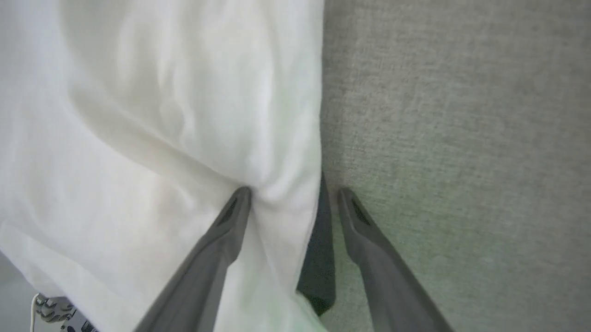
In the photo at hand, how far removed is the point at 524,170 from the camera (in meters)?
0.08

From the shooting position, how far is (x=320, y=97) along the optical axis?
8.8 centimetres

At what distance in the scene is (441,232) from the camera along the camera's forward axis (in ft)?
0.30

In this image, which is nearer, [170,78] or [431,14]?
[431,14]

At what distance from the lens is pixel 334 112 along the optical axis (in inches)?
3.56

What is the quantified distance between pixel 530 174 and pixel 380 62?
2.76 inches

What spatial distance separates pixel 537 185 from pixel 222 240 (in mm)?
117

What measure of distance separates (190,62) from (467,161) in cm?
12.0

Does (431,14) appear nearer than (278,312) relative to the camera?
Yes

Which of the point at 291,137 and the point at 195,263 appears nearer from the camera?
the point at 195,263

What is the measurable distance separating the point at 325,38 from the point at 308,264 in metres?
0.10

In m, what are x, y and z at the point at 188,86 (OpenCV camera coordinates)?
(-0.048, -0.036, 0.101)

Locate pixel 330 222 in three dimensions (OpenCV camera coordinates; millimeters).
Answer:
(16, 26, 101)

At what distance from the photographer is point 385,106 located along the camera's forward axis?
0.284 feet

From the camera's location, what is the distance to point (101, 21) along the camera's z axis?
0.324ft

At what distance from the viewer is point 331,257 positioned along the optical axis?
10.5 cm

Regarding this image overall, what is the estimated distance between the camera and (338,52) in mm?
86
